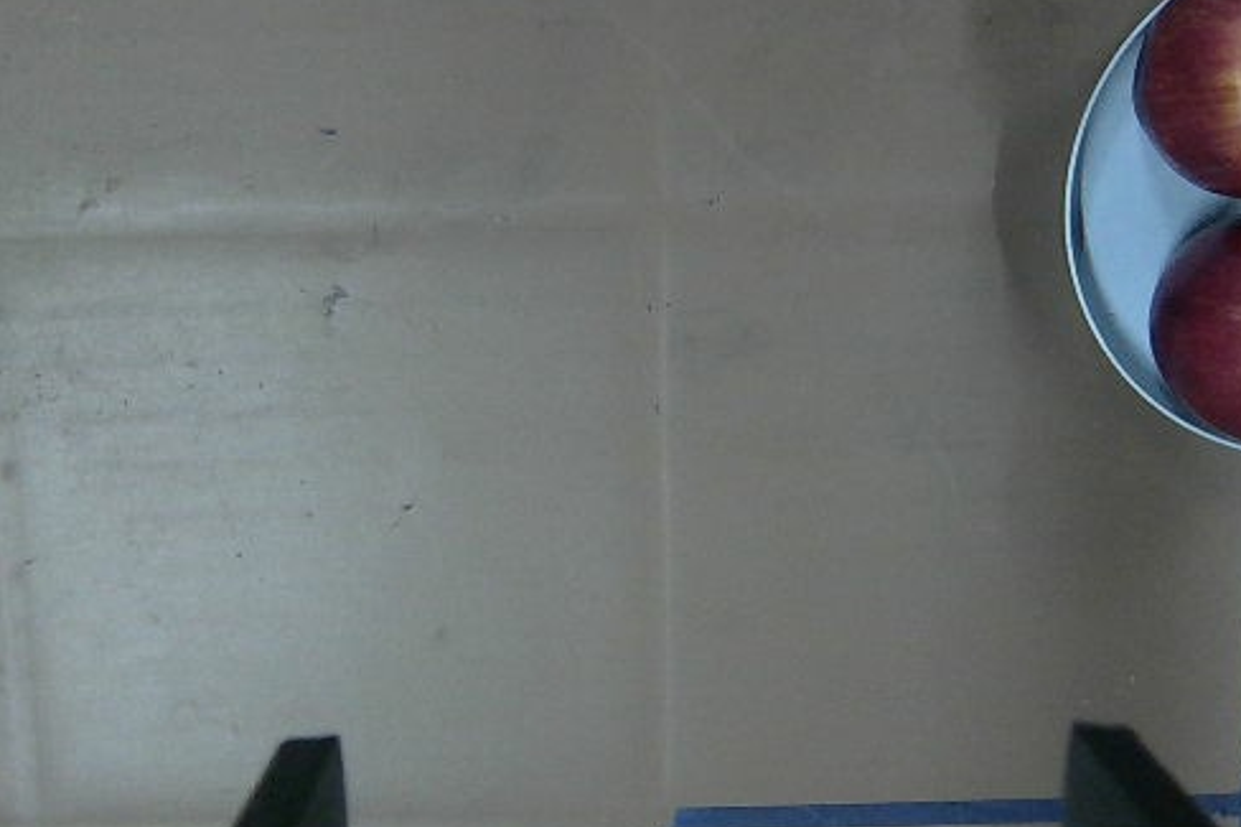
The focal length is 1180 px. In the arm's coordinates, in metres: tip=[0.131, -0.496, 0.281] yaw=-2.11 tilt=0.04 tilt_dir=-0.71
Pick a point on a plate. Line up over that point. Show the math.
Plate: pixel (1127, 207)
Going straight down, the gripper lands at: (639, 434)
Error right in the image ≈ 0.178 m
Error up in the image ≈ 0.081 m
Image right, in the arm's axes = (cos(yaw), sin(yaw)) = (cos(-2.11), sin(-2.11)) = (-0.513, -0.858)
Image up, in the arm's axes = (-sin(yaw), cos(yaw)) = (0.858, -0.513)
Move = error right · image right + error up · image up = 0.178 · (-0.513, -0.858) + 0.081 · (0.858, -0.513) = (-0.022, -0.194) m
Goal = tip + move = (0.131, -0.496) + (-0.022, -0.194) = (0.109, -0.690) m
Length of the move = √((-0.022)² + (-0.194)²) = 0.195 m
Lined up to begin with (within 0.02 m)? 0.195 ≥ 0.02, so no
